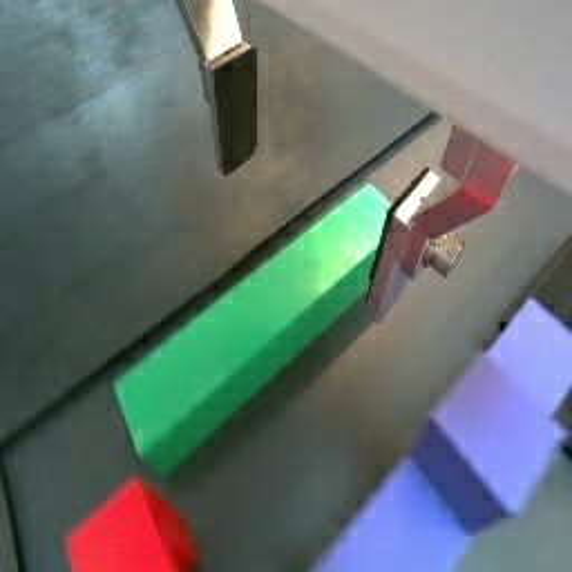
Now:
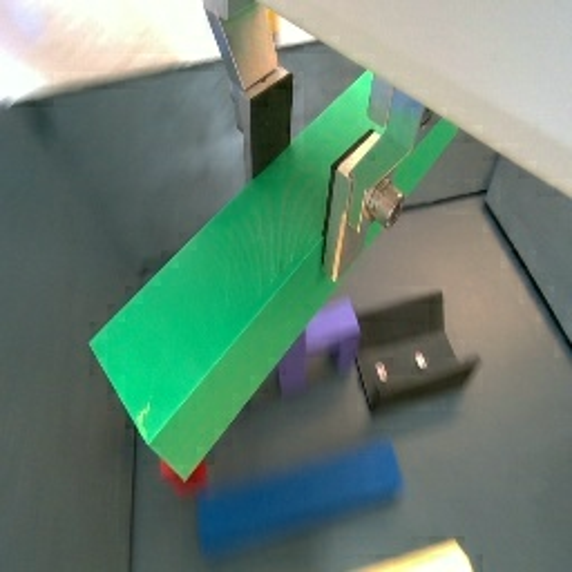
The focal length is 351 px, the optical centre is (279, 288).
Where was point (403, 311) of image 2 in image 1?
[569, 267]
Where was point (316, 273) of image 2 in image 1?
moved
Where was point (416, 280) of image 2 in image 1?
[519, 208]
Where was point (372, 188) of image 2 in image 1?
moved
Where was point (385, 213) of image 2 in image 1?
moved
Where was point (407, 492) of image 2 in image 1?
out of view
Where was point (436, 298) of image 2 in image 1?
out of view
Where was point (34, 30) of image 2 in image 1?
out of view
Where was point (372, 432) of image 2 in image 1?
out of view
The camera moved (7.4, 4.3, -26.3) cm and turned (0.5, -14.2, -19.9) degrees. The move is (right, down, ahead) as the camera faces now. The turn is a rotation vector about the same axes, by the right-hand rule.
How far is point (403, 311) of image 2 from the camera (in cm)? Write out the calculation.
In image 1: (569, 267)
Lens distortion: small
Corrected for the turn = (569, 267) rotated by (-0.5, 14.2, 19.9) degrees = (741, 412)
Parallax in x = 741 − 403 = 338 px
Pixels from centre = 741 − 279 = 462 px
Depth = (focal length × move right − pixels from centre × move ahead) ÷ parallax = (351 × 7.4 − 462 × (-26.3)) ÷ 338 = (2597.4 − (-12150.6)) ÷ 338 = 14748 ÷ 338 = 43.6 cm
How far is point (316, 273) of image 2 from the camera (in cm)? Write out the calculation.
In image 1: it moved, so can't triangulate
Estimated depth ≈ 15.2 cm
